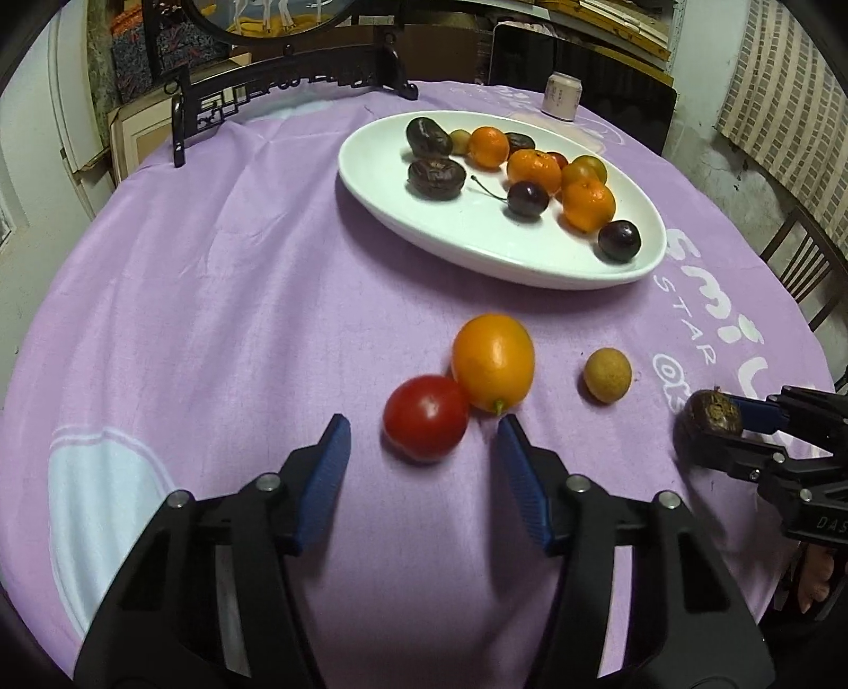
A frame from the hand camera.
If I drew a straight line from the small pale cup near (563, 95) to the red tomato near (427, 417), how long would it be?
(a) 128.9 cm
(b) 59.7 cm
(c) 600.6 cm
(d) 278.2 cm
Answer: b
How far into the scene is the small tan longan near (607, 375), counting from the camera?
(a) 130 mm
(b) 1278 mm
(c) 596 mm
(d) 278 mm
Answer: a
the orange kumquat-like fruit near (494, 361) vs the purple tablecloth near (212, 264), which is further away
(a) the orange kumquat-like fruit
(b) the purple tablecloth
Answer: b
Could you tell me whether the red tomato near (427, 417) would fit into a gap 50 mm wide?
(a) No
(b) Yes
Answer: b
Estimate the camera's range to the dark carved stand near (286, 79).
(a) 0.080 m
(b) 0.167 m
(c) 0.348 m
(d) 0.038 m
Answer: c
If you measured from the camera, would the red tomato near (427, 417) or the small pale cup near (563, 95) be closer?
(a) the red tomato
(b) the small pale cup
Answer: a
